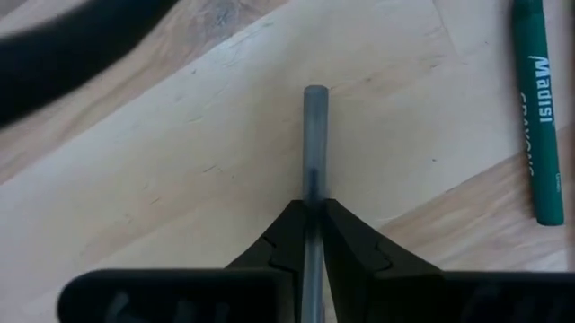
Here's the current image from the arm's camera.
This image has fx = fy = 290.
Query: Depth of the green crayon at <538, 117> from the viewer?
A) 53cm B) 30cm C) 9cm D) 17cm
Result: C
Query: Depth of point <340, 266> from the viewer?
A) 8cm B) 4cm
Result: A
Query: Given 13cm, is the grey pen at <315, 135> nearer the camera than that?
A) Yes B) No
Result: A
